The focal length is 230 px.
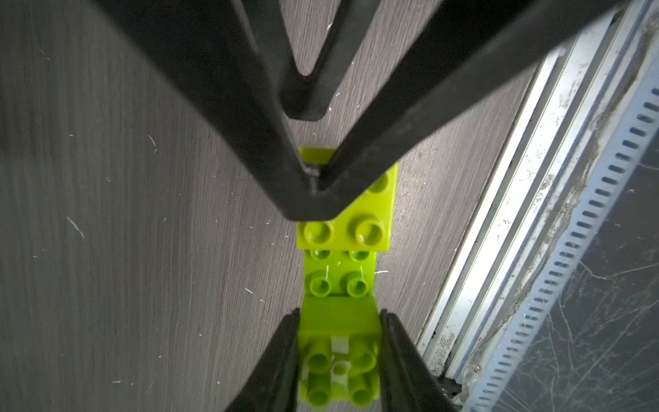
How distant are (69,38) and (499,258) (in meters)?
0.422

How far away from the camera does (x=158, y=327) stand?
0.826 ft

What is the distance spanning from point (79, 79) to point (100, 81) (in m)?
0.017

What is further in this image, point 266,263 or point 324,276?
point 266,263

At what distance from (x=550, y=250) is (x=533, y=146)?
10.7 cm

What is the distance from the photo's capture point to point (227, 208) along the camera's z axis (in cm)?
21.8

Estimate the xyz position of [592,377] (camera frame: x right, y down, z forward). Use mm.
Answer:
(319, 209, 285)

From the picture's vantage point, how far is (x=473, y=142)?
8.23 inches

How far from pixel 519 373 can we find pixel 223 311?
35.8cm

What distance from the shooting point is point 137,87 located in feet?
0.620

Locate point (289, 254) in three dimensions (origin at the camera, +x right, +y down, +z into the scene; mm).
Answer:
(-47, 53, 232)

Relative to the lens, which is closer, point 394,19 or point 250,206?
point 394,19

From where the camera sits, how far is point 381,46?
18.6 cm

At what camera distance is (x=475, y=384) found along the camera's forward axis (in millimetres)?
278

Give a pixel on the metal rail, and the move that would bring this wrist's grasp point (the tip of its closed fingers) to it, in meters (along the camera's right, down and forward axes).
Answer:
[499,249], offset (0.169, -0.001, 0.142)

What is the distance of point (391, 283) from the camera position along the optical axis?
9.66 inches

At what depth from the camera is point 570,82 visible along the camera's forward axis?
0.196m

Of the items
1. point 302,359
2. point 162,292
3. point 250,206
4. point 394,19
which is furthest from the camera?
point 162,292
